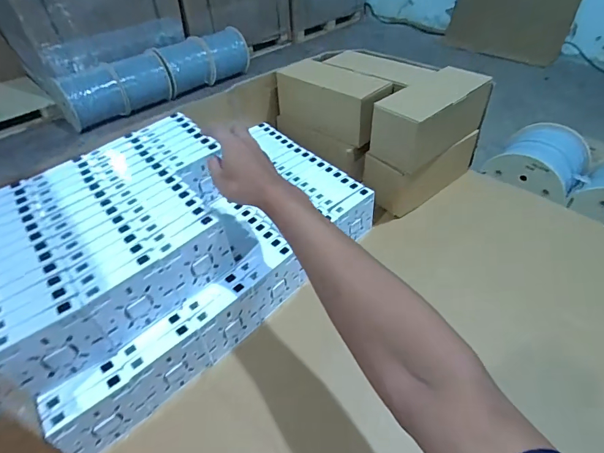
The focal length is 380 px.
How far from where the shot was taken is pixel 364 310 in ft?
1.05

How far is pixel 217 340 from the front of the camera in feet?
1.66

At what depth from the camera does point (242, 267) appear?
21.02 inches

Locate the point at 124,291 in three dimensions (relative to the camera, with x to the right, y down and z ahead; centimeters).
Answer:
(-19.3, 7.1, 41.7)

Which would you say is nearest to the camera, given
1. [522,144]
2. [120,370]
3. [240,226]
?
[120,370]

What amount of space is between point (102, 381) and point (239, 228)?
268mm

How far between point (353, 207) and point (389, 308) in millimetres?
330

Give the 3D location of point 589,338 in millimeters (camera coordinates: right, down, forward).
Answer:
(387, 150, 516)

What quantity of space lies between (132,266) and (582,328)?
0.59 meters

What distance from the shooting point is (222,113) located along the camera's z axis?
76.0 cm

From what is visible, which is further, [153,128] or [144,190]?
[153,128]

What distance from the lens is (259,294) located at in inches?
20.90

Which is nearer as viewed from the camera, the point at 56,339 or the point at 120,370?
the point at 56,339

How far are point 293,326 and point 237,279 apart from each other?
116mm

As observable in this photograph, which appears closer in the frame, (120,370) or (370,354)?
(370,354)

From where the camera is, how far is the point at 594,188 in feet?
4.71

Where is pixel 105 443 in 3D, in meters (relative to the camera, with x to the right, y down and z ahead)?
(-0.228, 0.251, 0.444)

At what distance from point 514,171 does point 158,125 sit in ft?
4.88

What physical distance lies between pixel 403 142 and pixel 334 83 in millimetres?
239

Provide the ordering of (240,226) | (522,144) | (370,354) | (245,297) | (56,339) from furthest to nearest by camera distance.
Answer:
1. (522,144)
2. (240,226)
3. (245,297)
4. (56,339)
5. (370,354)

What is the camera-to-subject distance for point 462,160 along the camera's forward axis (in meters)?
0.76

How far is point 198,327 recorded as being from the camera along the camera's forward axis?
0.47m

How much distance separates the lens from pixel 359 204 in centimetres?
62.8
